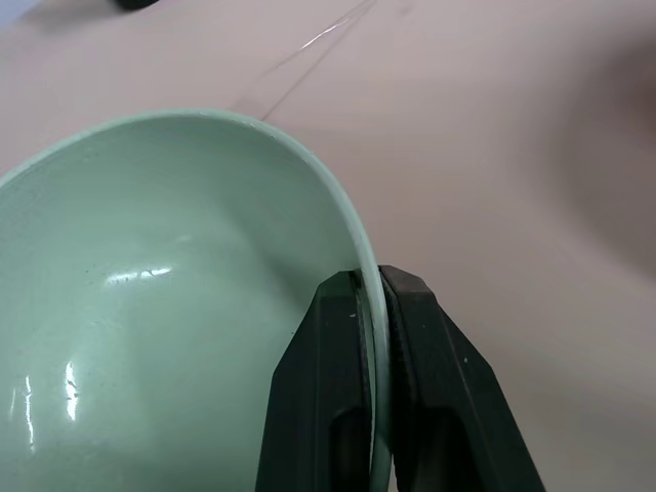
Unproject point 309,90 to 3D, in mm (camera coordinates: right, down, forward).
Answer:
(-12, -91, 235)

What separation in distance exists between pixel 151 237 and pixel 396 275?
93 millimetres

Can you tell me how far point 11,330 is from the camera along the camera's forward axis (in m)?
0.130

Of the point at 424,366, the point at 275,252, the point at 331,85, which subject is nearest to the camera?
the point at 424,366

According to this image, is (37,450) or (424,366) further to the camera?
(37,450)

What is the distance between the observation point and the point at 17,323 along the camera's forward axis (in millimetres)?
131

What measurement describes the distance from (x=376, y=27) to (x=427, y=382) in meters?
0.244

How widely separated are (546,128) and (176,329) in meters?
0.164

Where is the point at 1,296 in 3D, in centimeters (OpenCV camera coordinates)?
(-10.4, 1.5, 12.8)

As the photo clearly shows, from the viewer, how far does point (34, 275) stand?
132 millimetres

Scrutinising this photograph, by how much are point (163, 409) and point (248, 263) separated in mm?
52

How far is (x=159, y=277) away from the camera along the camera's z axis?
139 mm

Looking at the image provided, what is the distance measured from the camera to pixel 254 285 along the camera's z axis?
12.7 centimetres

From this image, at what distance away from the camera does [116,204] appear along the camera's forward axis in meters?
0.133

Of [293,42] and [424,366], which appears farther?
[293,42]

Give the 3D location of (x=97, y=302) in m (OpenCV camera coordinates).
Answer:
(-0.080, 0.019, 0.140)

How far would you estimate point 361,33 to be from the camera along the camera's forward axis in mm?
249

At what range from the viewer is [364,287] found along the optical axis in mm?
80

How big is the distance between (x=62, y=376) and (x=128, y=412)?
0.027 meters

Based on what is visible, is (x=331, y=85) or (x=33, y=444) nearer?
(x=33, y=444)

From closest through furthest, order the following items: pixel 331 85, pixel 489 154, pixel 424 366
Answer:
pixel 424 366 < pixel 489 154 < pixel 331 85

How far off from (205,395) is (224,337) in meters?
0.018

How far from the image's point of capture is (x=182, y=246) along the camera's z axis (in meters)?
0.136
